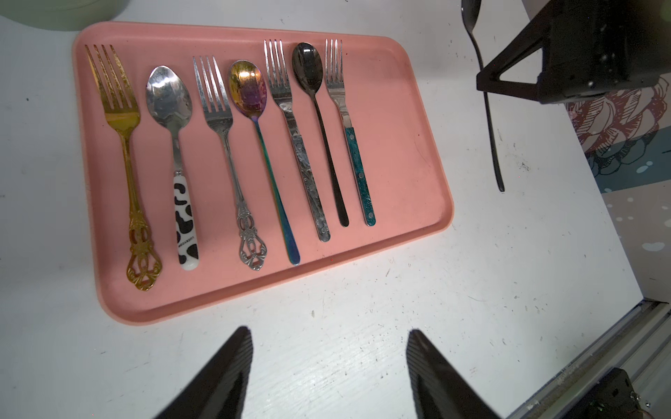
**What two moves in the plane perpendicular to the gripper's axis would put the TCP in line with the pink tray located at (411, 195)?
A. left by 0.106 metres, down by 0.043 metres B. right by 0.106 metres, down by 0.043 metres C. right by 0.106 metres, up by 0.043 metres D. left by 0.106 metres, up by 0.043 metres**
B

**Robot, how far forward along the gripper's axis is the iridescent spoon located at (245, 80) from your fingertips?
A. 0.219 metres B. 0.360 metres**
A

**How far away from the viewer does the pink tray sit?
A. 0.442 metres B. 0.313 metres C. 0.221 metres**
B

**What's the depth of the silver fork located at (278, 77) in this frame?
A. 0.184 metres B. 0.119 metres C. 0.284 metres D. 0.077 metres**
C

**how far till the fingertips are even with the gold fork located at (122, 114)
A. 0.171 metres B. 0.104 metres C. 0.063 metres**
A

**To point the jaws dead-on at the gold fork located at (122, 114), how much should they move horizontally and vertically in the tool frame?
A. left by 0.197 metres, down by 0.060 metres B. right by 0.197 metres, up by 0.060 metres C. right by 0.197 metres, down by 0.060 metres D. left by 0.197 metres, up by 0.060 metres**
D

